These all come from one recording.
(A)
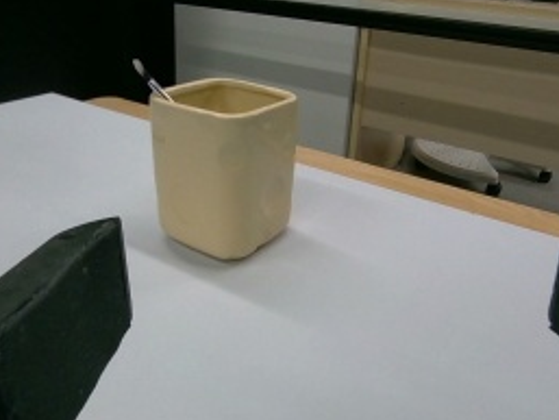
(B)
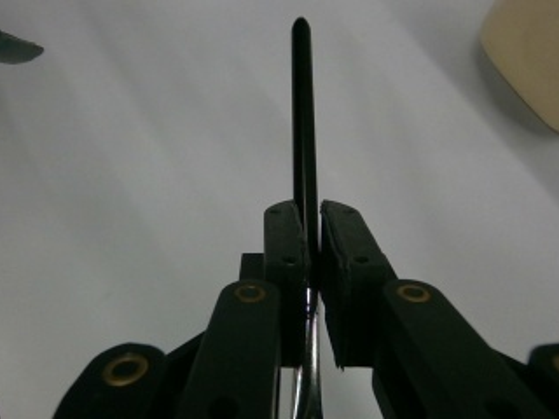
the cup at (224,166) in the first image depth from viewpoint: 11.6 inches
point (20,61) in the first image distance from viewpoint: 57.4 inches
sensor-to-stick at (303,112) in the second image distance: 4.0 inches
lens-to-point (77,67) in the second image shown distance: 8.6 inches
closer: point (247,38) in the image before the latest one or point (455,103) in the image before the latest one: point (455,103) in the image before the latest one
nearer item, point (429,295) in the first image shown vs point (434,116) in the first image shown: point (429,295) in the first image shown
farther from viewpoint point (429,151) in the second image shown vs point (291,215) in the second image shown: point (429,151) in the second image shown
